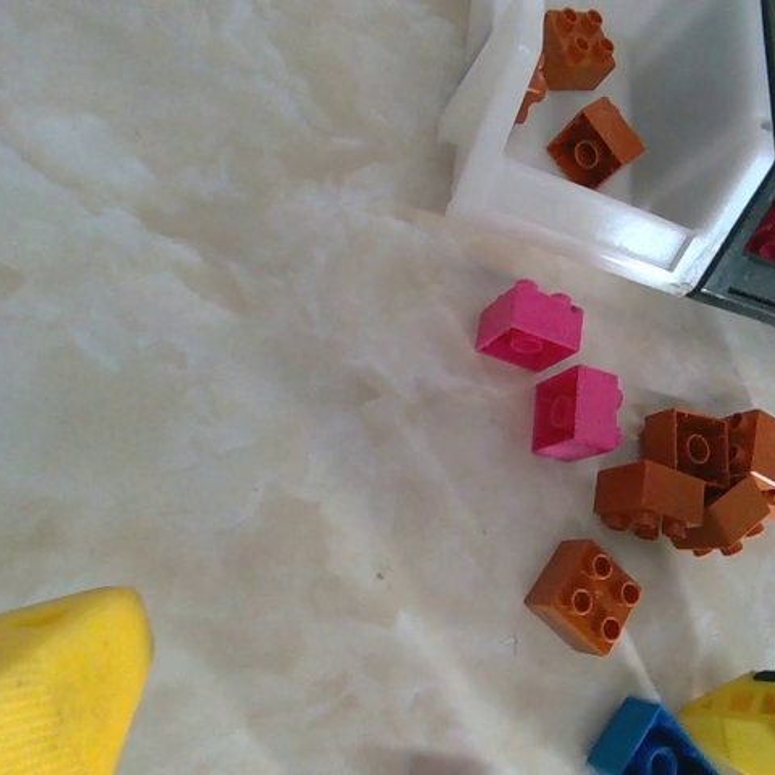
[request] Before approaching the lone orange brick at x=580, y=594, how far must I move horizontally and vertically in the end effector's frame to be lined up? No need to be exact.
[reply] 4 centimetres right, then 10 centimetres down.
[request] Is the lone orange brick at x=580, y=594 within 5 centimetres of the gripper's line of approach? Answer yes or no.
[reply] No.
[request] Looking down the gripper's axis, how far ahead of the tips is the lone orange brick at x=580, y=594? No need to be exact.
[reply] 11 centimetres.
